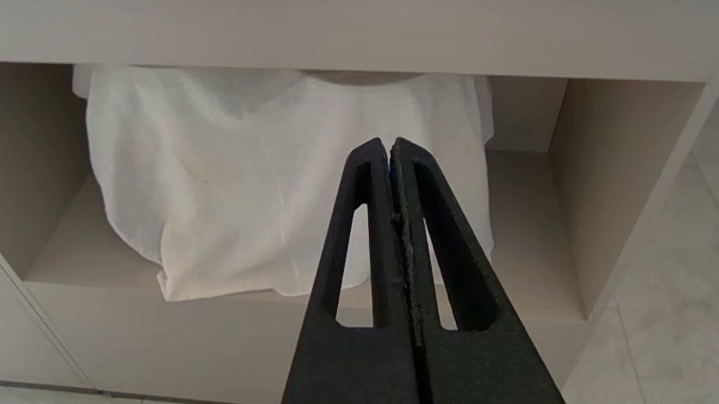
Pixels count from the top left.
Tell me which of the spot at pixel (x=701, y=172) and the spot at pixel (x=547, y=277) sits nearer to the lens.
Pretty sure it's the spot at pixel (x=547, y=277).
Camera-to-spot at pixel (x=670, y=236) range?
Close to 1.398 m.
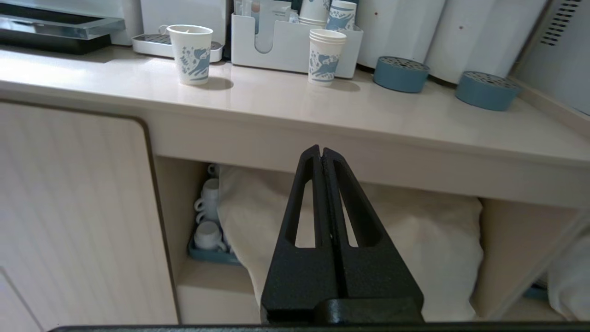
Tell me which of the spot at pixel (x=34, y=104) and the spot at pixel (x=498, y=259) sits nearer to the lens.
Pretty sure it's the spot at pixel (x=34, y=104).
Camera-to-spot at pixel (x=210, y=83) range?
Close to 0.565 m.
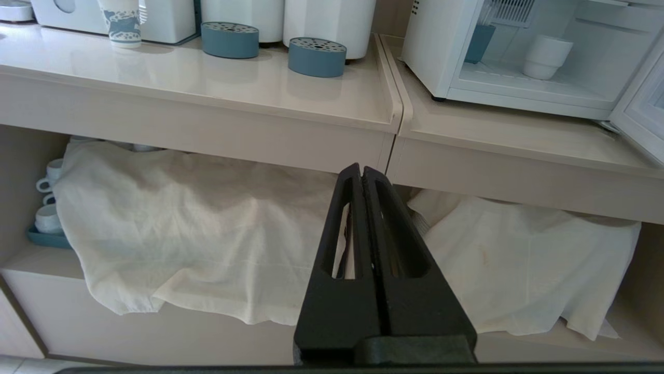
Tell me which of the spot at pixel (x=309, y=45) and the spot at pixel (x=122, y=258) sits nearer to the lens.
Pretty sure it's the spot at pixel (x=309, y=45).
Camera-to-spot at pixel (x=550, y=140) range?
Close to 0.576 m.
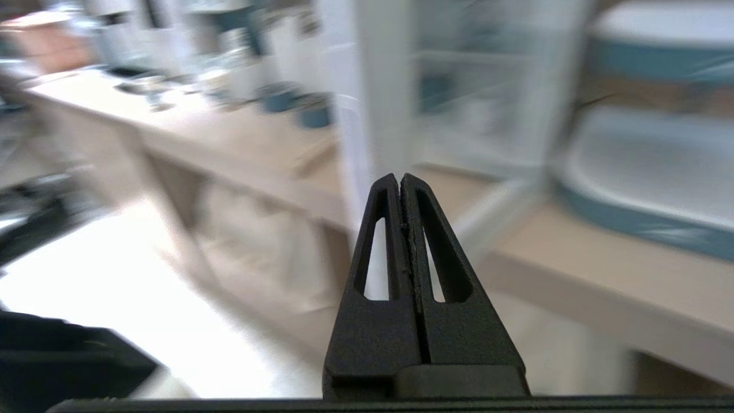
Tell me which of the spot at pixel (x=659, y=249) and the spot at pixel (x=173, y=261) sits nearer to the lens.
Pretty sure it's the spot at pixel (x=659, y=249).
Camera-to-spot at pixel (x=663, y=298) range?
Close to 0.466 m.
